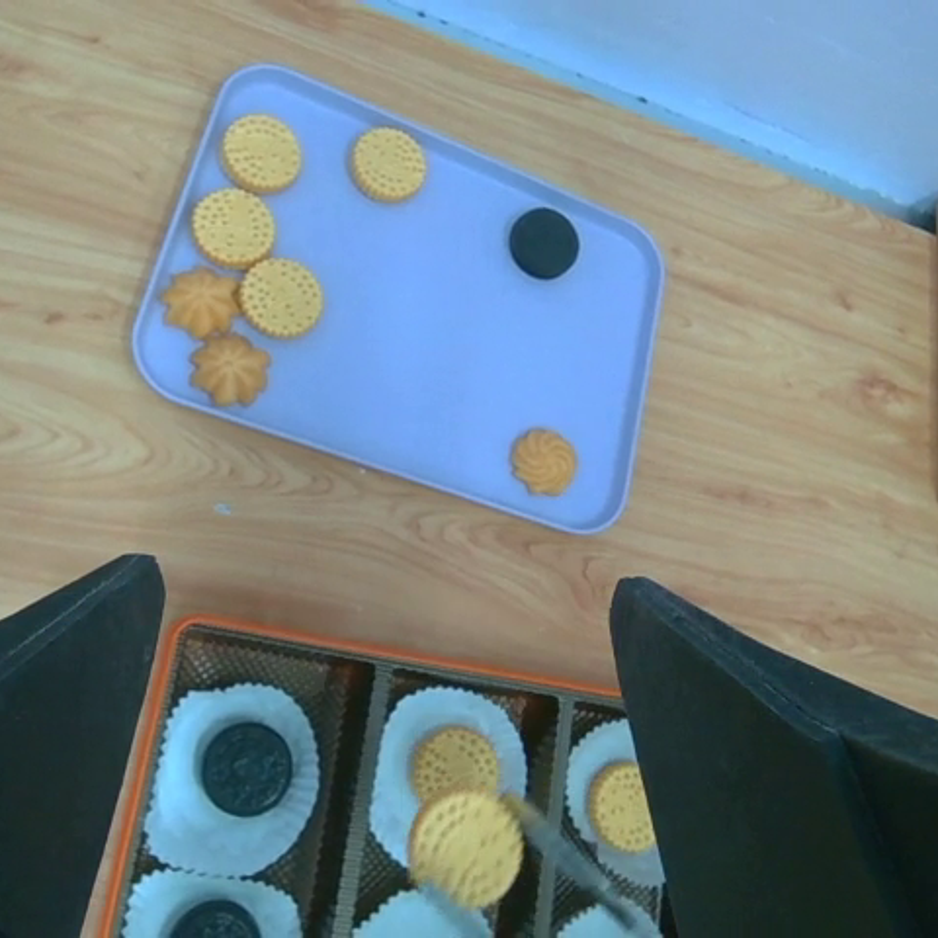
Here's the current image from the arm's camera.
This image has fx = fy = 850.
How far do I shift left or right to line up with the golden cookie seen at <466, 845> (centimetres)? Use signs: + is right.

+3.0

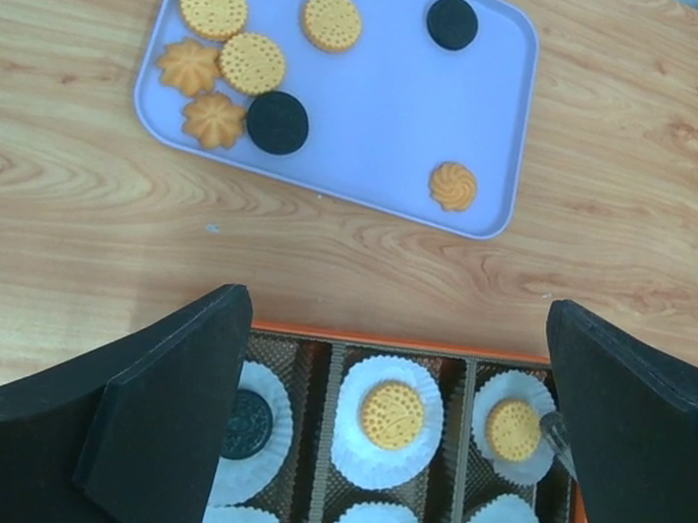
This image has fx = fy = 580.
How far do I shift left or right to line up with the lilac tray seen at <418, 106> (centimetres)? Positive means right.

+1.1

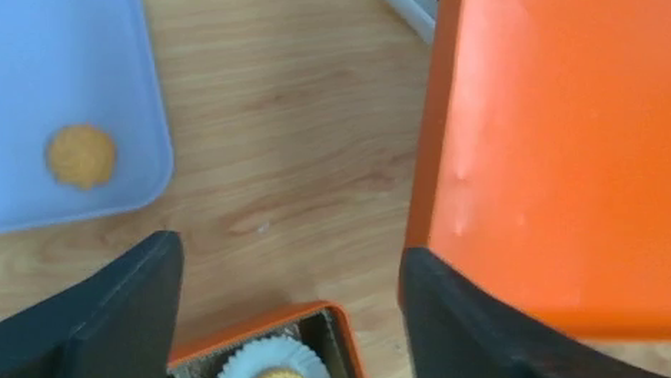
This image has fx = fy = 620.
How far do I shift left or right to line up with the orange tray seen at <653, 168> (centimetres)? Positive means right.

+16.3

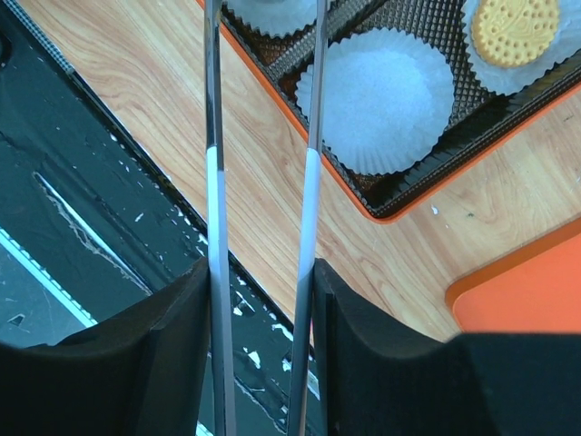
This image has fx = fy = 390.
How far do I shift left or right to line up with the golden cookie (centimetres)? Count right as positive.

+14.4

